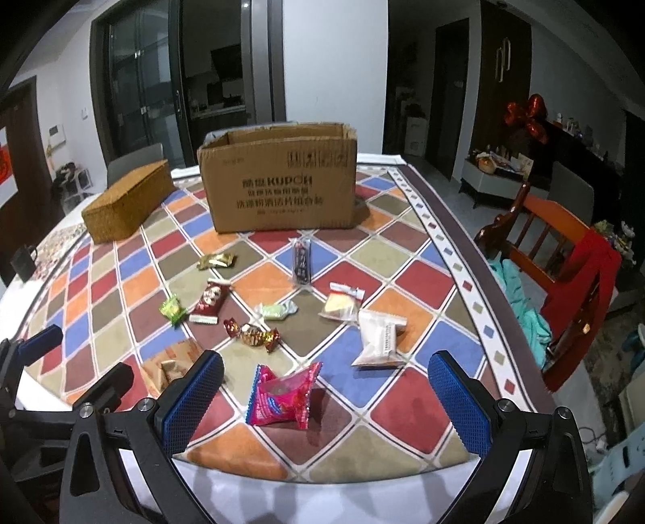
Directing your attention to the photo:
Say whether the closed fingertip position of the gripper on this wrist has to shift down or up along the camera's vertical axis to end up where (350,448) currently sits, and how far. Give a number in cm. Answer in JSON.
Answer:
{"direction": "down", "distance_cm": 10.4}

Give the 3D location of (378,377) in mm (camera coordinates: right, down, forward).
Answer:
(50, 94, 220)

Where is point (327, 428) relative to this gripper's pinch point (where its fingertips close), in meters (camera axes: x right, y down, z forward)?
(0.000, 0.092, 0.055)

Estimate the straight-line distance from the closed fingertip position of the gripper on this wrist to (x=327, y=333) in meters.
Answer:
0.130

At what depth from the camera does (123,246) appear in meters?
0.394

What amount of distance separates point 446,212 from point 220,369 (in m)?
0.486

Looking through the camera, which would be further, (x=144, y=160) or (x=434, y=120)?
(x=434, y=120)

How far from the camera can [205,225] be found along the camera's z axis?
425mm

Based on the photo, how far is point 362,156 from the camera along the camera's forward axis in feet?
2.343

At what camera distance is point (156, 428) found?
0.054 meters

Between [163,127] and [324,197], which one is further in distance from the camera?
[163,127]

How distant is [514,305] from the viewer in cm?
47.1

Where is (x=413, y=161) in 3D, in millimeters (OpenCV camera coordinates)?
(1175, -1570, 2969)

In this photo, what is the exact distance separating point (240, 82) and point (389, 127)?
2.320 metres

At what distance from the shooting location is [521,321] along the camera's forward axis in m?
0.449

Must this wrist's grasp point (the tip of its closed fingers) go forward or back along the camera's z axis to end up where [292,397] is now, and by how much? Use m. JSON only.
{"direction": "forward", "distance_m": 0.040}

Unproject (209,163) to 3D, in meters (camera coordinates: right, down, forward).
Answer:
(-0.168, -0.164, 0.304)

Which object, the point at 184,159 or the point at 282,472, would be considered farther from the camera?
the point at 184,159

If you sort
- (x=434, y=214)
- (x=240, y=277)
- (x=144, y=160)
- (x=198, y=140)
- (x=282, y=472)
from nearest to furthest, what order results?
1. (x=282, y=472)
2. (x=240, y=277)
3. (x=434, y=214)
4. (x=144, y=160)
5. (x=198, y=140)

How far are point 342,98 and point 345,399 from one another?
59.28 inches

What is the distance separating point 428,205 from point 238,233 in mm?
370

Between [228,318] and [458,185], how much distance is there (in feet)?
9.148

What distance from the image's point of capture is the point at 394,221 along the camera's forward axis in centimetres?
41.9

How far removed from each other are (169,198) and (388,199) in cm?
55.0

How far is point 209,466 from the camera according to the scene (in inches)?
5.85

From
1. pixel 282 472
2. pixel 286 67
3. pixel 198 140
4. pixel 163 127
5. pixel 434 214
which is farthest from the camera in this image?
pixel 198 140

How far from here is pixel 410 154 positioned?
10.453 feet
